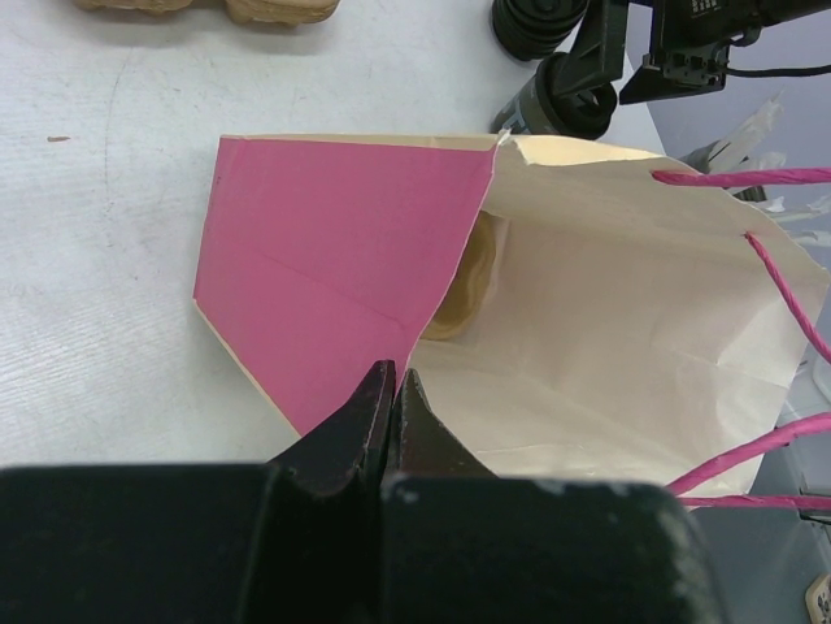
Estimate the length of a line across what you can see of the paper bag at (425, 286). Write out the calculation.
True span ~ 32.4 cm
Edges: (202, 247), (801, 353)
Span in pixels = sqrt((801 - 202)**2 + (353 - 247)**2) = 608 px
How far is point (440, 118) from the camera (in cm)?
51.1
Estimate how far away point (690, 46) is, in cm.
37.0
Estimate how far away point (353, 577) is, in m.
0.062
